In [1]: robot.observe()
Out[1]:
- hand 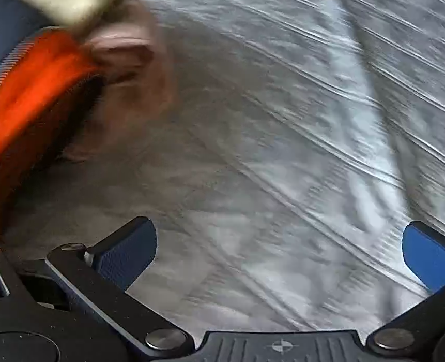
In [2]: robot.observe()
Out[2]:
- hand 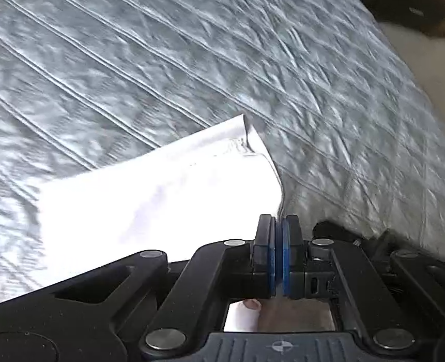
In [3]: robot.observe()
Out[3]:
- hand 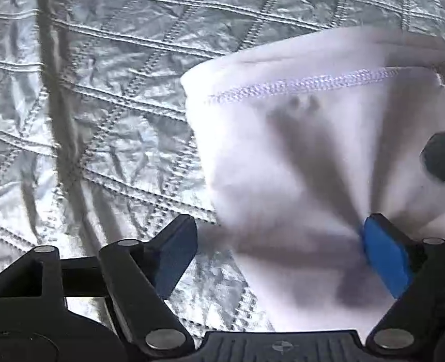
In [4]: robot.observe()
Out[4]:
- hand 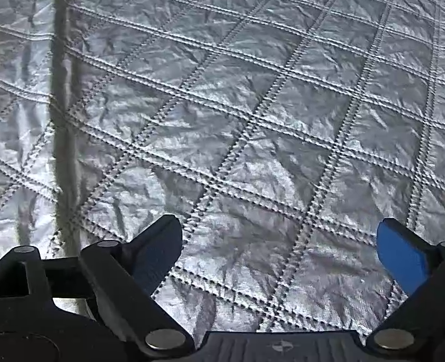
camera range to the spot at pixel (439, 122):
8.8 inches
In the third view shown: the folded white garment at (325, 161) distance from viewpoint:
5.8 inches
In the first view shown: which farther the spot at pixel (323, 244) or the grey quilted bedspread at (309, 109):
the grey quilted bedspread at (309, 109)
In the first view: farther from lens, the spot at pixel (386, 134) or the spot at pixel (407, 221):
the spot at pixel (386, 134)
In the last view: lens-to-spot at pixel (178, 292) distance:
6.3 inches
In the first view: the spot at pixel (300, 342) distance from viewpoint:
2.5 inches
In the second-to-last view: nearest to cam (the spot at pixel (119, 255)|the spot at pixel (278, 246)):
the spot at pixel (119, 255)
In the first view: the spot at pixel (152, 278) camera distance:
7.7 inches
